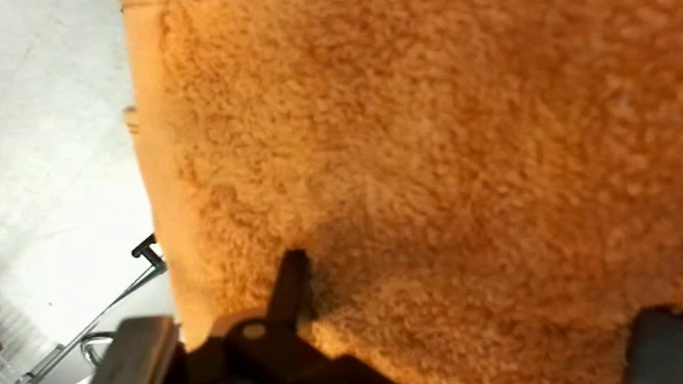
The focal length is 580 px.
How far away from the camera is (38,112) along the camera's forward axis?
1062 millimetres

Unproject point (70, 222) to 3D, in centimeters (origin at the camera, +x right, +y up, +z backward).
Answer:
(-53.5, -6.2, -118.8)

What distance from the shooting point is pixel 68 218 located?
1.184m

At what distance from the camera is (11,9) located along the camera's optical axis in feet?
3.171

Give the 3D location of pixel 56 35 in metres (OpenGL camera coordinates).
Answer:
(-0.451, 0.249, -0.958)

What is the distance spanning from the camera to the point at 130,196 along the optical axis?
108.4cm

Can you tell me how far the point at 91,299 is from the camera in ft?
4.262

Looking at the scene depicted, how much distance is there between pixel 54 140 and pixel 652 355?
1139mm

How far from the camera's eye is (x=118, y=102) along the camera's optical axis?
980 mm

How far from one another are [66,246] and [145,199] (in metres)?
0.283

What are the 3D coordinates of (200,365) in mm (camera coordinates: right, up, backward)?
(-26, -32, -108)

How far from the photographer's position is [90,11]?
2.981ft

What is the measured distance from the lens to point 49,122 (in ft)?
3.498

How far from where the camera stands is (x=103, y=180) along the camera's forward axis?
1.090 metres
